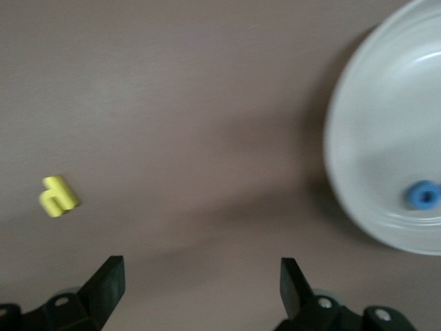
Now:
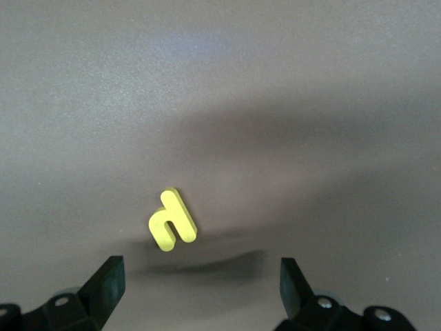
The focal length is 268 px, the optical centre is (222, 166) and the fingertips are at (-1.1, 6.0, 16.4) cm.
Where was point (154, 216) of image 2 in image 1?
[41, 194]
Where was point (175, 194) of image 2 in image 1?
[57, 179]
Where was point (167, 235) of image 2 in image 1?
[52, 206]
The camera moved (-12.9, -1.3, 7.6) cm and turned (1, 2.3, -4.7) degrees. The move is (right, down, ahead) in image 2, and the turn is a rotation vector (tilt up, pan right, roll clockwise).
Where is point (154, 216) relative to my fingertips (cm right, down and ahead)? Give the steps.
Same point in image 1: (41, 194)
Lens distortion: small
Corrected for the turn = (41, 194) rotated by (-1, -2.3, 4.7) degrees = (23, 184)
Shift in x = 23 - 154 = -131 px
Pixels from centre = 23 - 222 = -199 px
Depth = (focal length * move right - pixels from centre * move ahead) / shift = (268 * (-12.9) - (-199) * 7.6) / (-131) = (-3457.2 - (-1512.4)) / (-131) = -1944.8 / (-131) = 14.8 cm
Right of the camera = (x - centre x) * depth / focal length = (154 - 222) * 14.8 / 268 = -3.8 cm
Down from the camera = (y - centre y) * depth / focal length = (216 - 166) * 14.8 / 268 = 2.8 cm
From the fingertips = (right, down, depth) - fingertips = (-3.8, 2.8, 14.8) - (-1.1, 6.0, 16.4) = (-2.7, -3.2, -1.6) cm
Between the fingers? no
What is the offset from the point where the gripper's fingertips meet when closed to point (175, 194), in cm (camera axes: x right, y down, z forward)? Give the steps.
Same point in image 1: (57, 179)
Lens distortion: small
Corrected for the turn = (57, 179) rotated by (-1, -2.3, 4.7) degrees = (41, 170)
Shift in x = 41 - 175 = -134 px
Pixels from centre = 41 - 222 = -181 px
Depth = (focal length * move right - pixels from centre * move ahead) / shift = (268 * (-12.9) - (-181) * 7.6) / (-134) = (-3457.2 - (-1375.6)) / (-134) = -2081.6 / (-134) = 15.5 cm
Right of the camera = (x - centre x) * depth / focal length = (175 - 222) * 15.5 / 268 = -2.7 cm
Down from the camera = (y - centre y) * depth / focal length = (194 - 166) * 15.5 / 268 = 1.6 cm
From the fingertips = (right, down, depth) - fingertips = (-2.7, 1.6, 15.5) - (-1.1, 6.0, 16.4) = (-1.6, -4.4, -0.9) cm
Between the fingers? no
